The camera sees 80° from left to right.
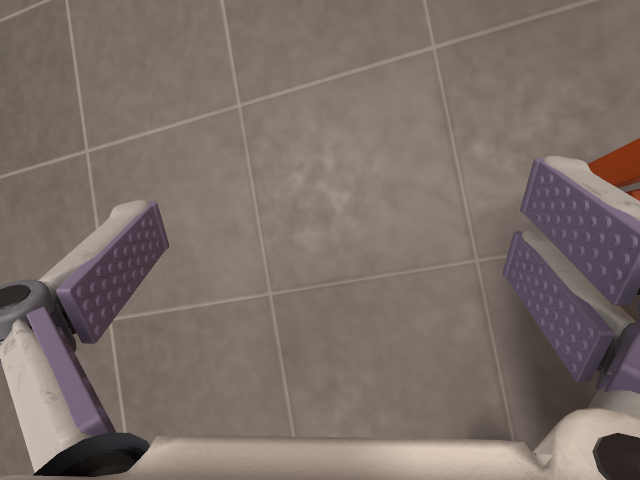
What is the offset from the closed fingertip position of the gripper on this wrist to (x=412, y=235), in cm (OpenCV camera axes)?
(25.3, -0.6, 92.5)

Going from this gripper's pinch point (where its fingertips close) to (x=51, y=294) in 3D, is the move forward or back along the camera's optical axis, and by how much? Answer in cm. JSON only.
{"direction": "back", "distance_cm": 4.0}

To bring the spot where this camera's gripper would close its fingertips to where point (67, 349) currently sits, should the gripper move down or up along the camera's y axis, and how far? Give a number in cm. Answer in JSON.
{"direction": "down", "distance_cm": 2.7}

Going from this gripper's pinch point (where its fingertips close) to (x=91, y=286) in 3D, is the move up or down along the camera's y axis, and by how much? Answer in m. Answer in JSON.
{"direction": "down", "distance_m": 0.018}

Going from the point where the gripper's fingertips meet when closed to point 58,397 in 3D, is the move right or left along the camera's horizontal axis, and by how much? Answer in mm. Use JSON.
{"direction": "left", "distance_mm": 49}

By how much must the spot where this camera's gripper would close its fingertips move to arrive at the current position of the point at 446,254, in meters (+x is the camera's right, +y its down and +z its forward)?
(0.339, 0.046, 0.902)

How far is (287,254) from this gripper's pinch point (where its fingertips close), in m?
1.02

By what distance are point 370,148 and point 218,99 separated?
1.719 feet

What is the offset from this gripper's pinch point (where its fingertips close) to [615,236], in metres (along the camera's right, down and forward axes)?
(0.059, 0.005, -0.048)

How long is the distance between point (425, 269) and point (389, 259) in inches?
4.00

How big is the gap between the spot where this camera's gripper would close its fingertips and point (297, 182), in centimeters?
103.0

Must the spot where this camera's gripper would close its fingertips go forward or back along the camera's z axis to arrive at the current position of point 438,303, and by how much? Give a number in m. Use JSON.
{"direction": "forward", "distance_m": 0.904}

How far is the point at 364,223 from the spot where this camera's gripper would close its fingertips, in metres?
0.97

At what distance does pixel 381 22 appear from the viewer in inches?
42.91

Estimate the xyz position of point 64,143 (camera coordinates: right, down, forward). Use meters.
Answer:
(-0.926, -0.350, 1.370)

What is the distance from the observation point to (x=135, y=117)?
1296 millimetres

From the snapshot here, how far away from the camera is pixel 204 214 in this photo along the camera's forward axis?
122.1 cm

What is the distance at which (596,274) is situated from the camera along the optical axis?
0.291ft

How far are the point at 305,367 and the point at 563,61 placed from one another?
108.2 centimetres

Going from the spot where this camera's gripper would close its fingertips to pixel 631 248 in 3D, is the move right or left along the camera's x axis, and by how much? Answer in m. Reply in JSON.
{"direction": "right", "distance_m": 0.059}
